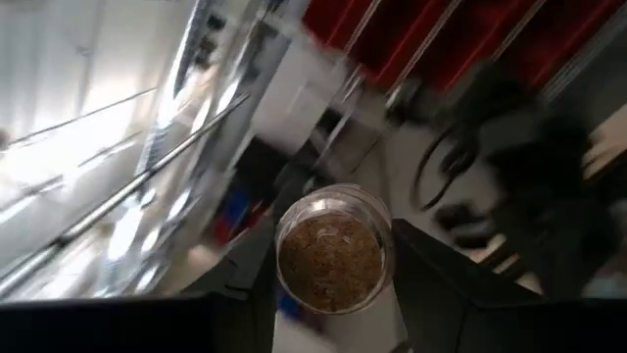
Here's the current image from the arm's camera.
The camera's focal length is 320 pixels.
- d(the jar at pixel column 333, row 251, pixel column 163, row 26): 4.51 metres
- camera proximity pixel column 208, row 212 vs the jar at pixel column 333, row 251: the jar at pixel column 333, row 251
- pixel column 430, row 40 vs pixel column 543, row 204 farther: pixel column 430, row 40
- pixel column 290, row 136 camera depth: 4.97 metres
